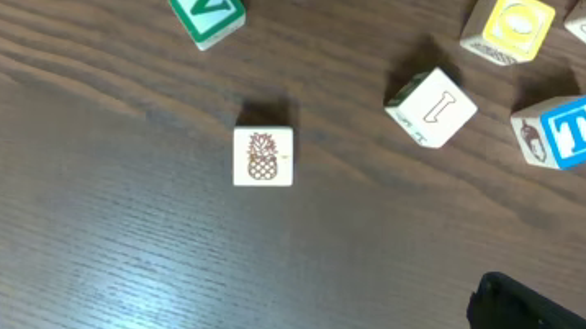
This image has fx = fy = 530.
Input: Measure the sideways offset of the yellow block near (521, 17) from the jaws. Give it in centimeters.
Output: 14.9 centimeters to the right, roughly.
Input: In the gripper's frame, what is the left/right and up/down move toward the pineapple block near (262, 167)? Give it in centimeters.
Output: Move the gripper 1.8 centimeters to the right and 7.0 centimeters down.
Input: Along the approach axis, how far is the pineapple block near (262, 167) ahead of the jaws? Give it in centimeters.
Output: 16.2 centimeters.
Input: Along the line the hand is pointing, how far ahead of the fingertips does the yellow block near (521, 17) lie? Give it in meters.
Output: Roughly 0.194 meters.
